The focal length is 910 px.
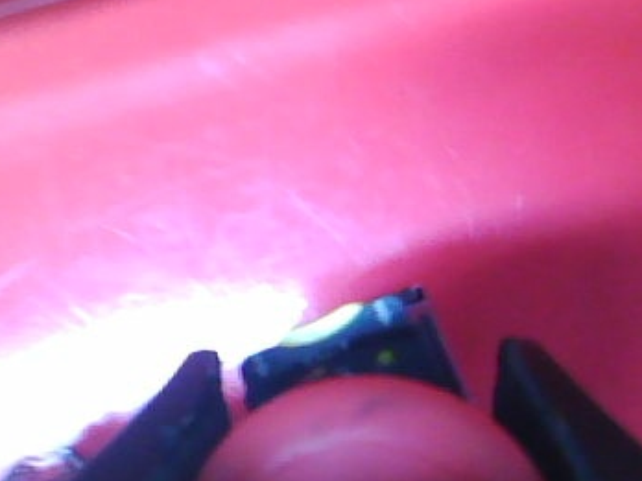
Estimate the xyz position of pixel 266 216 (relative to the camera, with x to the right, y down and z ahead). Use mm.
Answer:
(-11, -5, 182)

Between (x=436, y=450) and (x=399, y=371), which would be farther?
(x=399, y=371)

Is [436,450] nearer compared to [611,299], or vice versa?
[436,450]

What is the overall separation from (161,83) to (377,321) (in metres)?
0.09

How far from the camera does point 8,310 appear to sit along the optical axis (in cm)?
18.9

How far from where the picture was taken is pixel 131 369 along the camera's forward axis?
0.18m

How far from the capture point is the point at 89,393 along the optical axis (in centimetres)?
18.7

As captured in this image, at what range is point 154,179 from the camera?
0.607ft

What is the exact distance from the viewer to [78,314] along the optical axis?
0.19 metres

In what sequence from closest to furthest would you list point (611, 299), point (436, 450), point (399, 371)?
1. point (436, 450)
2. point (399, 371)
3. point (611, 299)

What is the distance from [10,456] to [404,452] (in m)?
0.13

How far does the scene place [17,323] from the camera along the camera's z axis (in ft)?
0.62

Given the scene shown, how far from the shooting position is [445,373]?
11.0 centimetres

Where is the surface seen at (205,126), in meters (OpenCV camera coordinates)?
(-0.023, -0.023, 0.184)

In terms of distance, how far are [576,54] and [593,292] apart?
4.7cm

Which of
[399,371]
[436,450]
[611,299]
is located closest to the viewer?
[436,450]

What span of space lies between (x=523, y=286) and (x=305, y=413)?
0.328 ft

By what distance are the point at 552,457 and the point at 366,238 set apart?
9.5 centimetres

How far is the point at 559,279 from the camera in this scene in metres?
0.18

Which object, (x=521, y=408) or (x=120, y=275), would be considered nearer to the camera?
(x=521, y=408)

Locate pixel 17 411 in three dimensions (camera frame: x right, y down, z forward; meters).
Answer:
(-0.060, 0.034, 0.188)

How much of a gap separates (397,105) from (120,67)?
5.7 centimetres

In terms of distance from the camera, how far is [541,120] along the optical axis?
6.93 inches
